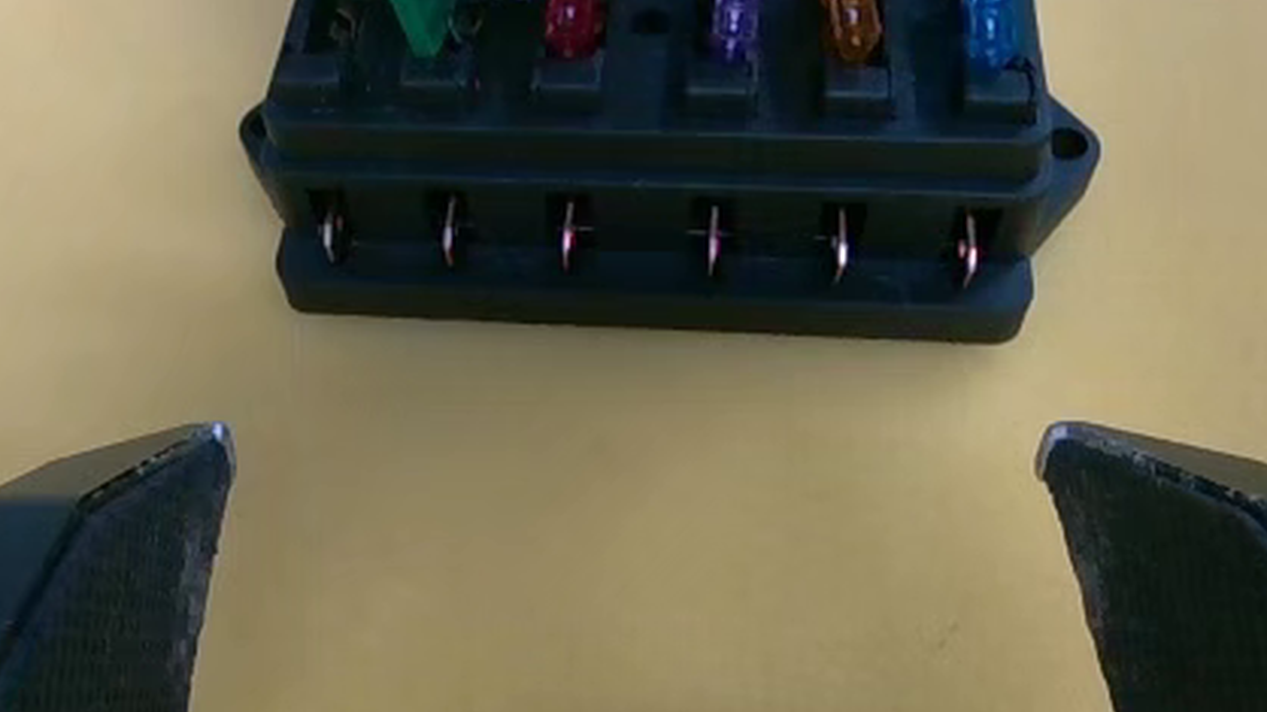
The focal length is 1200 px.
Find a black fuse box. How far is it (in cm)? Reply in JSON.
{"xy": [644, 183], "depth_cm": 14.0}
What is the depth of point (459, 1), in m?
0.144
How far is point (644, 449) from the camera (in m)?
0.149
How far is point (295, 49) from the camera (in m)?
0.142
